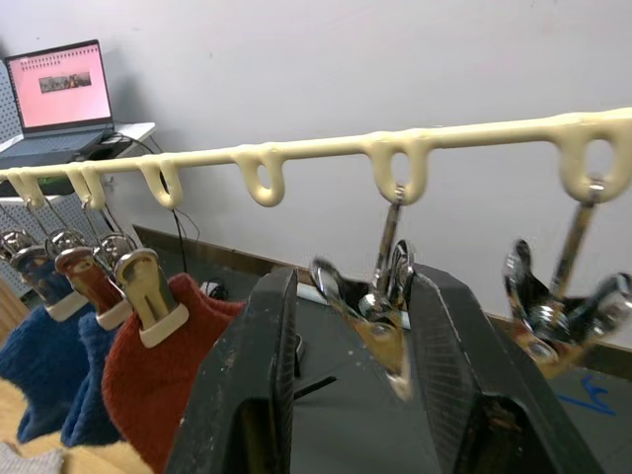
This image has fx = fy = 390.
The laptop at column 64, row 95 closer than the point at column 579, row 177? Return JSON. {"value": false}
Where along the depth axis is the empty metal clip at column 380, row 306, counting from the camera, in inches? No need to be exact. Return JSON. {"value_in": 4}
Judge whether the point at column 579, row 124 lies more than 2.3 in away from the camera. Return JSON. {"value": true}
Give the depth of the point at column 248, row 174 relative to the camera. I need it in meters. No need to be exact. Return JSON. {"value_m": 0.11}
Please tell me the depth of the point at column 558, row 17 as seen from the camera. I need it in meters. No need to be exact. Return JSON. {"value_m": 0.61}
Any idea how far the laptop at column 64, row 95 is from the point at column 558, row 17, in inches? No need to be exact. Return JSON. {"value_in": 47}
